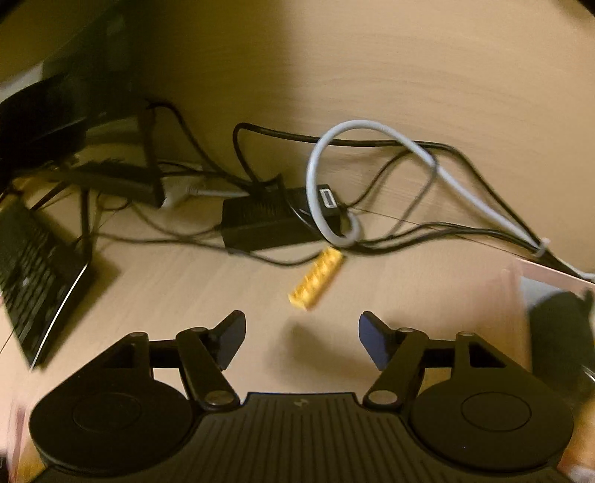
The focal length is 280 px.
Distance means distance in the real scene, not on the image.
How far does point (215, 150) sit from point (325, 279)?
224mm

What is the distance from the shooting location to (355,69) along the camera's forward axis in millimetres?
200

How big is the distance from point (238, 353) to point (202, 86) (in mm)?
288

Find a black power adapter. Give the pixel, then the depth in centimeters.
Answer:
[268, 219], 25.6 centimeters

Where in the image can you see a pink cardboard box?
[550, 297]

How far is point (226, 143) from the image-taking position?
1.034ft

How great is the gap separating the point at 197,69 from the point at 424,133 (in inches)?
10.07

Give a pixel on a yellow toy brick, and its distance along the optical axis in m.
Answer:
[316,279], 0.232 m

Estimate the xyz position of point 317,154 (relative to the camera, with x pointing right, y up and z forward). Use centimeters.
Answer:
(1.1, 7.1, 19.8)

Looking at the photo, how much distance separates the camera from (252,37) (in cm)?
20.9

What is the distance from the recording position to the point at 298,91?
23.7cm

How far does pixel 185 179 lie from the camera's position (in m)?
0.328

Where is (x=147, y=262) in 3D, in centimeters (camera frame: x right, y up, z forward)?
(-16.6, -1.3, 26.8)

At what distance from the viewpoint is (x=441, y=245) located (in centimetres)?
26.1

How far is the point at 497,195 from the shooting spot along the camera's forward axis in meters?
0.206

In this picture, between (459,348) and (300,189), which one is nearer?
(459,348)

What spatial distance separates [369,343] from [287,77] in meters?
0.241

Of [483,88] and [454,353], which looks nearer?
[454,353]

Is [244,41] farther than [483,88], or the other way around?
[244,41]

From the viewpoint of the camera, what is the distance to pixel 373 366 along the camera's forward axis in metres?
0.186
